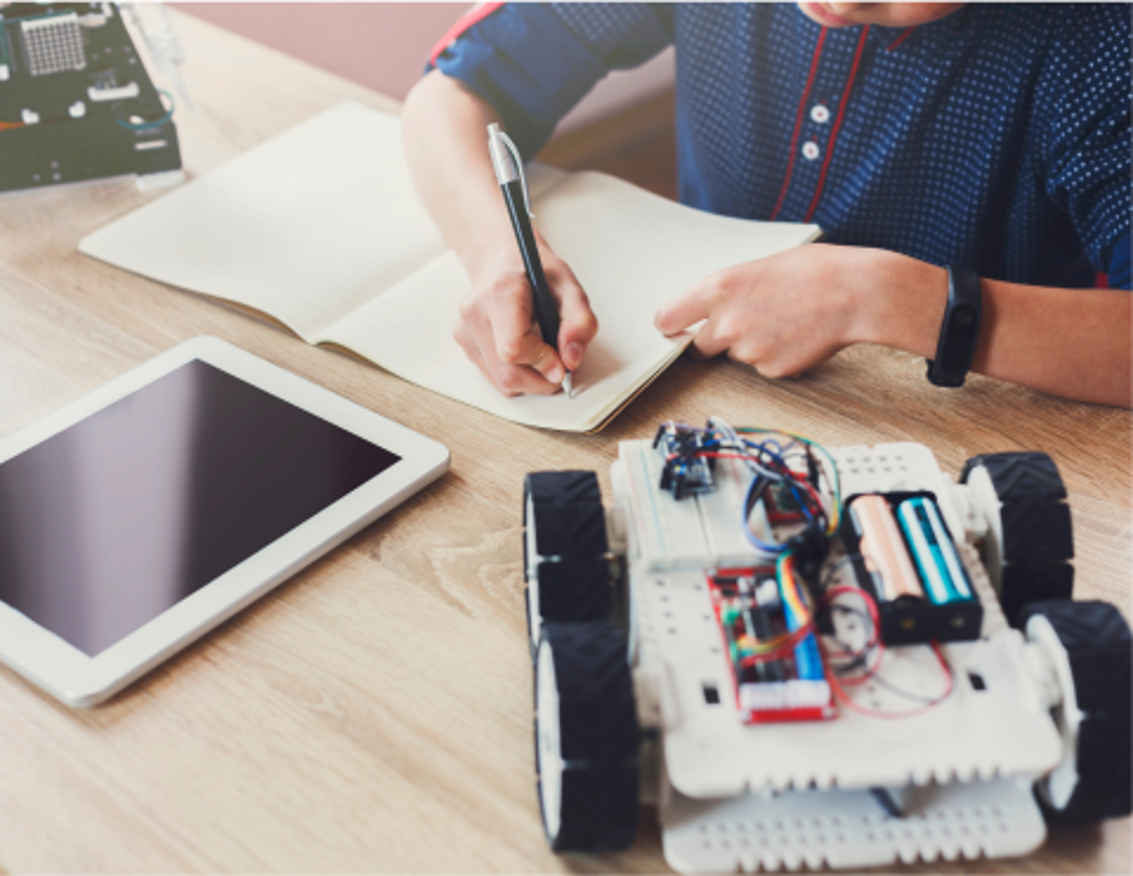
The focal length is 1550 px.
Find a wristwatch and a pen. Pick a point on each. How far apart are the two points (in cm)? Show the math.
Wristwatch: pixel (957, 329), depth ≈ 69.3 cm
Pen: pixel (525, 237), depth ≈ 69.5 cm
Offset in the image plane ≈ 19.8 cm
Depth offset = 69.5 - 69.3 = 0.2 cm
Distance = √(offset in the image plane² + depth offset²) = √(19.8² + 0.2²) = 19.8 cm
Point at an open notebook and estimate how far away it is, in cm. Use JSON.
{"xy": [400, 267], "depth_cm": 79.9}
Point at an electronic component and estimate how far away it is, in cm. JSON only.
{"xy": [770, 648], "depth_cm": 51.9}
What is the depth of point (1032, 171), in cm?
84.3
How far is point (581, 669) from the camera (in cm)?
50.7
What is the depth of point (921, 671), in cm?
51.9
